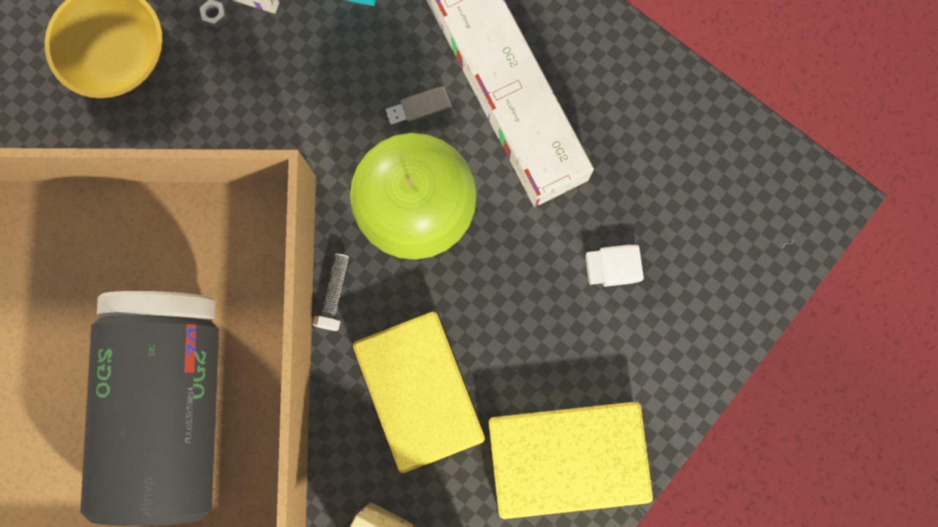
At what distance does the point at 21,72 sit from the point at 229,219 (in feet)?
0.62

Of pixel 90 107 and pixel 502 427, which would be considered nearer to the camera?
pixel 502 427

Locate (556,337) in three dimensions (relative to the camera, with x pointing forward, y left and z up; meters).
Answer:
(0.718, -0.061, -0.052)

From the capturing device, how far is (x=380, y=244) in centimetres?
67.7

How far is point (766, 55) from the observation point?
4.989ft

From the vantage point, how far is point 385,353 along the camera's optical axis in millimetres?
689

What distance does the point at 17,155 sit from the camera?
66.1 cm

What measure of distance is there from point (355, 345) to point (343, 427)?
0.06 m

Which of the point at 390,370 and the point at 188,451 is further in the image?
the point at 390,370

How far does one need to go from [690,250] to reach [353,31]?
0.947ft

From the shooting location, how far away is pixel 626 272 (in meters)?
0.71

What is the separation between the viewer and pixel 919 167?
1.50m

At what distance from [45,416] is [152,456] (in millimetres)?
128

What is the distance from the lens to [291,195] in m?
0.66

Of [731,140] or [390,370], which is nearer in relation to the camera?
[390,370]

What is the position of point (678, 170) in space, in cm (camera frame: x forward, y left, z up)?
(73.4, -14.9, 6.6)

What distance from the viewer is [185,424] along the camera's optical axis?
0.64 meters
